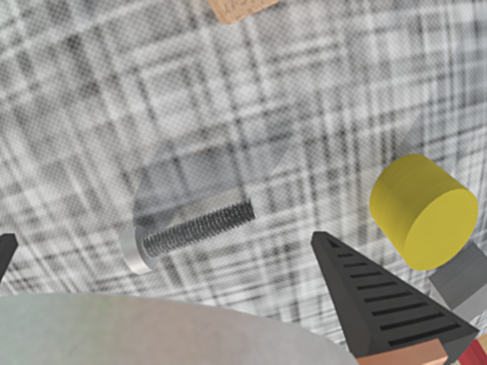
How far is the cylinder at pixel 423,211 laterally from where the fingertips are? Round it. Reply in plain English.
About 9 cm right, I think.
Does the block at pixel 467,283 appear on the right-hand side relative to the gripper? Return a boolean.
True
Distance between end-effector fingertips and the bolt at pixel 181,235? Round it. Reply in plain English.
The fingertips are 2 cm from the bolt at pixel 181,235.
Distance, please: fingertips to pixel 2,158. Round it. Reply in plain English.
About 8 cm from pixel 2,158.
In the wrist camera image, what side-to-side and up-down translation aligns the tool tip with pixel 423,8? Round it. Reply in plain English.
The offset is 10 cm right and 8 cm up.
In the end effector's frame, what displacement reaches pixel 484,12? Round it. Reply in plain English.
Go 14 cm right, 9 cm up and 3 cm forward.
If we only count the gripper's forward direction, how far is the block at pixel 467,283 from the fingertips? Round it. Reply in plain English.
Around 1 cm forward.
